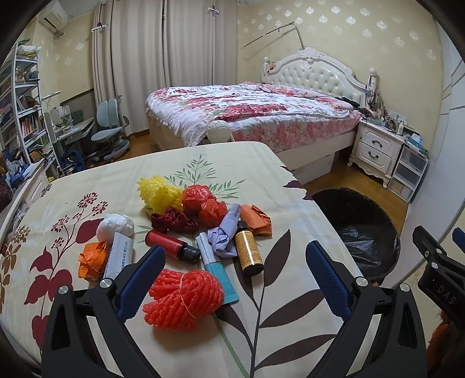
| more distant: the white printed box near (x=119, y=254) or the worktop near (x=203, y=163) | worktop |
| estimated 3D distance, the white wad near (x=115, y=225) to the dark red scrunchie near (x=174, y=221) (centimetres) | 9 |
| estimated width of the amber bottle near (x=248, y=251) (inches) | 1 |
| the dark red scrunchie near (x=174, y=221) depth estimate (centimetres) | 23 |
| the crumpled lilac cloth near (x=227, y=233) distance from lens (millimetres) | 208 |
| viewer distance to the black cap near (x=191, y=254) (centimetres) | 19 |
